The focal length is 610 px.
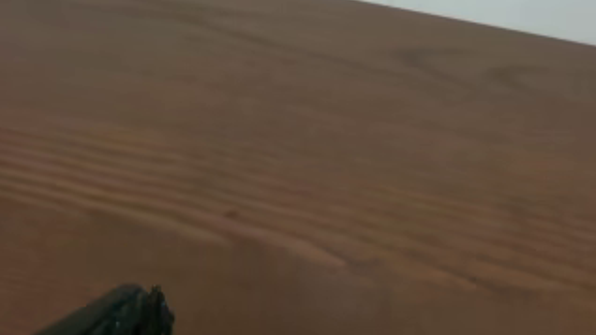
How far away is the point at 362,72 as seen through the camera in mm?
489

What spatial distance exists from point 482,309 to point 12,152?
0.280 meters

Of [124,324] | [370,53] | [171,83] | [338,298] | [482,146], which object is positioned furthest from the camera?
[370,53]

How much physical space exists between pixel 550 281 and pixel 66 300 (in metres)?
0.239

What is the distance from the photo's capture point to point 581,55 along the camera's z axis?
1.789ft

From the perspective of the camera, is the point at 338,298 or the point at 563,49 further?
the point at 563,49

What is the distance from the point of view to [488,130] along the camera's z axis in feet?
1.419

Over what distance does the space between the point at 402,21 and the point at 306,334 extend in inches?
14.33

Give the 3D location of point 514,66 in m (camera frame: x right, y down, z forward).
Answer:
(0.193, -0.090, 0.517)

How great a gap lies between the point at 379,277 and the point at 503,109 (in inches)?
8.17

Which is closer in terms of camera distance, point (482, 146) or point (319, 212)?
point (319, 212)

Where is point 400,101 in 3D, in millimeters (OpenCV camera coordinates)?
(78, -50, 456)

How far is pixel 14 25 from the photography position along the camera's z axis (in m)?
0.509

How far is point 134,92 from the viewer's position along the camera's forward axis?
446 mm

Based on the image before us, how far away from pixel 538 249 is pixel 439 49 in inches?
9.65

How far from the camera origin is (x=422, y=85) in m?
0.479

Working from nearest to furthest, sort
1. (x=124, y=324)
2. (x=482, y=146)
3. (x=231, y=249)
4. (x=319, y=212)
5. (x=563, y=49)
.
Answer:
(x=124, y=324) < (x=231, y=249) < (x=319, y=212) < (x=482, y=146) < (x=563, y=49)

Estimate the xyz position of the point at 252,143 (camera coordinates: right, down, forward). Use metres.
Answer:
(-0.027, -0.016, 0.406)

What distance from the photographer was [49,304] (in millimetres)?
304

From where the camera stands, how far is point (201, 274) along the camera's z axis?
32.1 centimetres

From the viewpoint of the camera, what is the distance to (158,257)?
1.075 ft

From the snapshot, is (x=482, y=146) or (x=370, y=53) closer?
(x=482, y=146)

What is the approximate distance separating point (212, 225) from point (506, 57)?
325 mm
